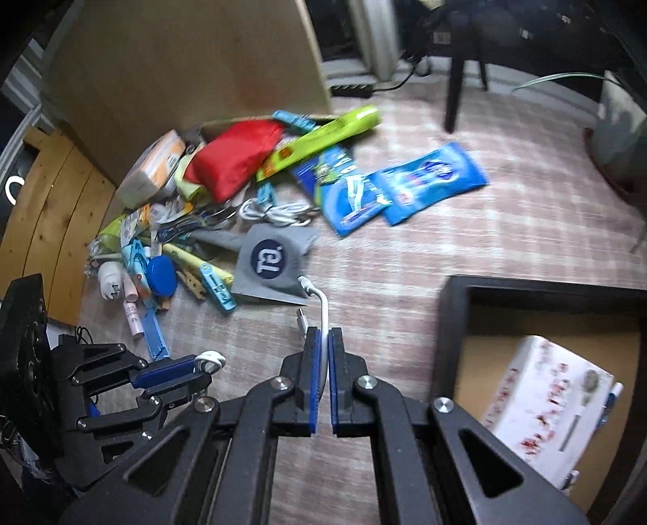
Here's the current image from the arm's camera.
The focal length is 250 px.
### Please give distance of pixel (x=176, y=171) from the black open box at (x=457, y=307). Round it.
They're about 34 cm apart.

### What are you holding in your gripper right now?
The end of a white cable is between my gripper's jaws.

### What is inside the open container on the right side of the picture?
A white box with red markings is inside the open container on the right.

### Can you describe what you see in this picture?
A pile of small items such as packets, clothespins, cables and a red pouch sits on a checked cloth, with a dark open box to the right and black gripper arms in front.

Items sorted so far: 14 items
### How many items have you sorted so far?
14 items

